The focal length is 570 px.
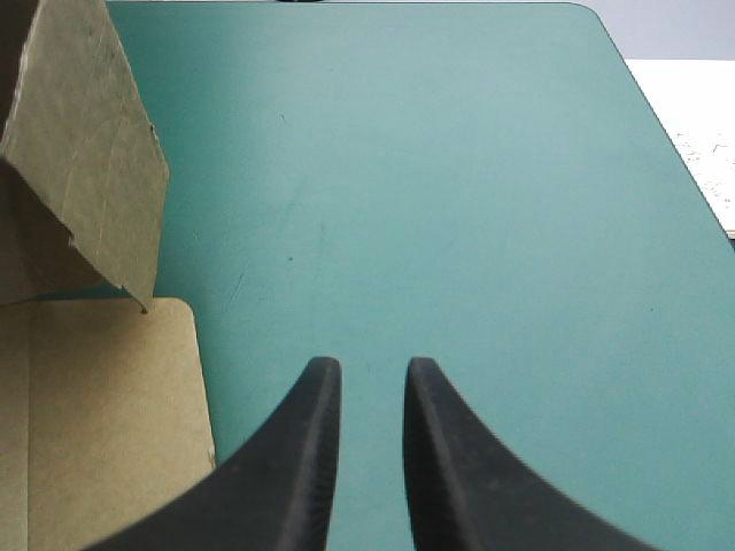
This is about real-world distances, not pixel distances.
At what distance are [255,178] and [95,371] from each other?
20.2 centimetres

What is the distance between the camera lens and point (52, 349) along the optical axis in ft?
1.103

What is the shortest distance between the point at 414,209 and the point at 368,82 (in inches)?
7.08

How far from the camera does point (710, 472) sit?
0.320m

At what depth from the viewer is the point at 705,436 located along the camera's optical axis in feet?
1.094

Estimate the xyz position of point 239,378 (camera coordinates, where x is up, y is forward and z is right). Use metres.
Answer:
(-0.080, 0.350, -0.078)

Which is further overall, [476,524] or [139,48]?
[139,48]

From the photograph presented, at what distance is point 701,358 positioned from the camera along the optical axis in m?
0.367

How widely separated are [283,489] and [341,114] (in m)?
0.482

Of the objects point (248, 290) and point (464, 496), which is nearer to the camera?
point (464, 496)

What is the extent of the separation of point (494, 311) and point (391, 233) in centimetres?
9.8

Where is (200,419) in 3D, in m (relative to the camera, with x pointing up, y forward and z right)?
(-0.094, 0.314, -0.091)

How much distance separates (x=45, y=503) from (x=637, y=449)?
31.7 cm

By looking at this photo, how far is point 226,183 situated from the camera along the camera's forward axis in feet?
1.528

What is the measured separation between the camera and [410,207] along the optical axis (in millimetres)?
450

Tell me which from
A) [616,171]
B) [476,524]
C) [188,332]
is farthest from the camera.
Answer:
[616,171]

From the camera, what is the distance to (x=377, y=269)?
40.8 centimetres

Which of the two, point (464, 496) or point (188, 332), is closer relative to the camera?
point (464, 496)

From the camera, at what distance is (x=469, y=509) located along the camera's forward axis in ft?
0.223

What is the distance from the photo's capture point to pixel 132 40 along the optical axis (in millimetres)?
607

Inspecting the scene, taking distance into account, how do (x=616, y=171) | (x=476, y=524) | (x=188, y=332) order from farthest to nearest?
(x=616, y=171) > (x=188, y=332) > (x=476, y=524)

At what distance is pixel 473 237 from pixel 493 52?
0.265 m

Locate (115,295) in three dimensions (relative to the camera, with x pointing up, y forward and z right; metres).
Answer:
(-0.031, 0.373, -0.164)
